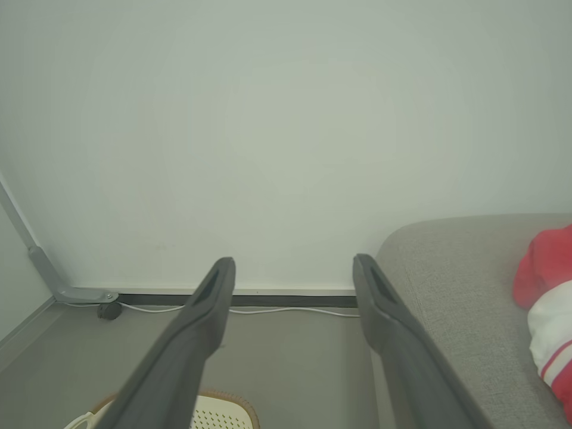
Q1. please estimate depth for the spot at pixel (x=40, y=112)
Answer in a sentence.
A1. Looking through the camera, the spot at pixel (x=40, y=112) is about 68.9cm away.

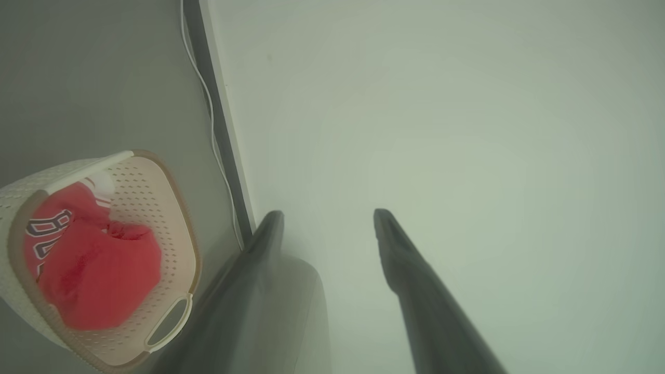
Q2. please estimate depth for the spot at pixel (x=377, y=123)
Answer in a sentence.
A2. Looking through the camera, the spot at pixel (x=377, y=123) is about 69.3cm away.

